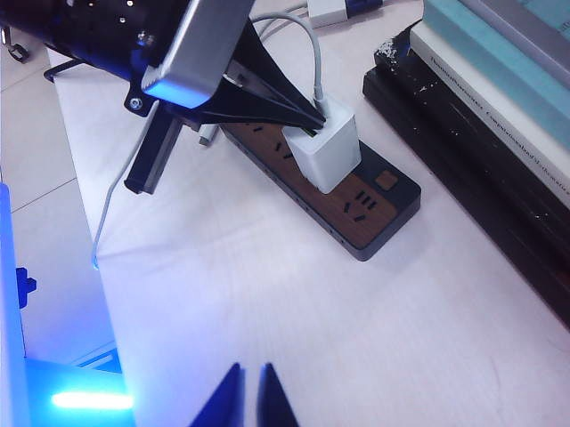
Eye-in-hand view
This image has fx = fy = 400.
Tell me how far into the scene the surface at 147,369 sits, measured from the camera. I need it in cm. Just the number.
34.2
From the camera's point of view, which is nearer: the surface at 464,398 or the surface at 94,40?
surface at 94,40
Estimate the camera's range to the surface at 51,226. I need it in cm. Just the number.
146.7
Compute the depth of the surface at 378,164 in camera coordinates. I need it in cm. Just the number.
32.4
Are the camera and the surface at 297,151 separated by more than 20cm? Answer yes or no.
yes
